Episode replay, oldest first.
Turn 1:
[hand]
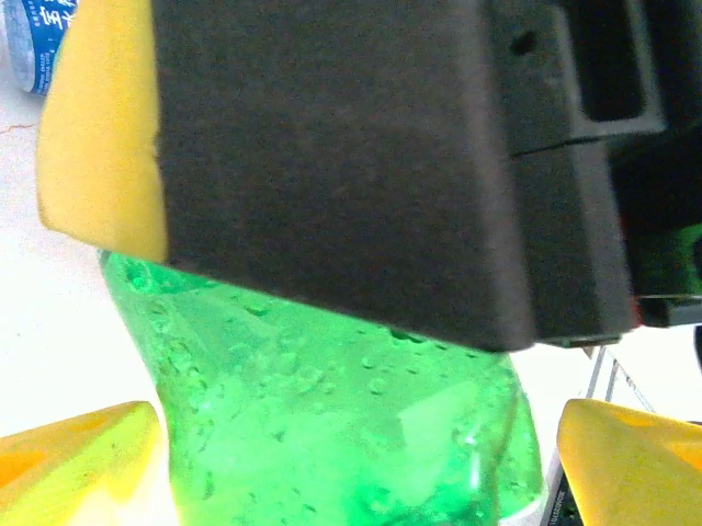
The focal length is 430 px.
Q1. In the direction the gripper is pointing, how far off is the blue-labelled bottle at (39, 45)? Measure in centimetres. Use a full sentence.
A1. Along the tool axis, the blue-labelled bottle at (39, 45) sits beyond the tool tip by 20.7 cm.

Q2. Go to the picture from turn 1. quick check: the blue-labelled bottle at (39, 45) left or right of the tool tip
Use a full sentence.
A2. Aligning the TCP with the blue-labelled bottle at (39, 45) requires a shift to the left.

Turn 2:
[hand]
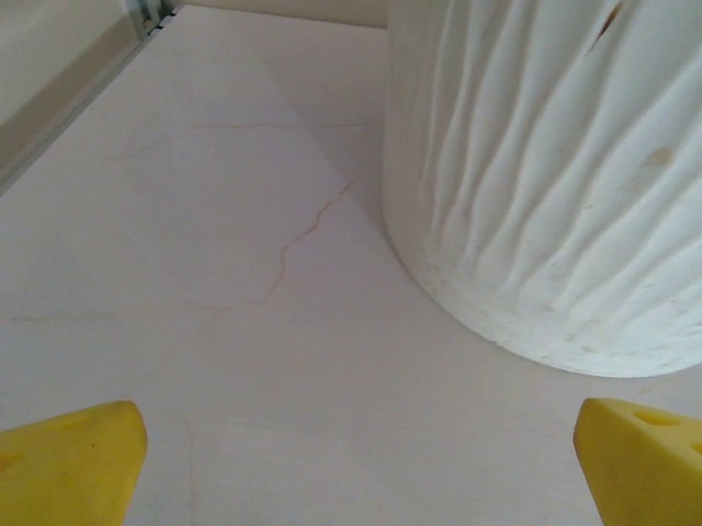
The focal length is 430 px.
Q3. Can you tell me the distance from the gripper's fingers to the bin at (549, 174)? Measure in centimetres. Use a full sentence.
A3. Distance from the claw tips to the bin at (549, 174) is estimated at 8.8 cm.

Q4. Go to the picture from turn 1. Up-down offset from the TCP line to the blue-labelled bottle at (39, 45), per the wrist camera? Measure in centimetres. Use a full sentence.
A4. The up/down offset of the blue-labelled bottle at (39, 45) from the tool axis, in the tool frame, is 7.8 cm up.

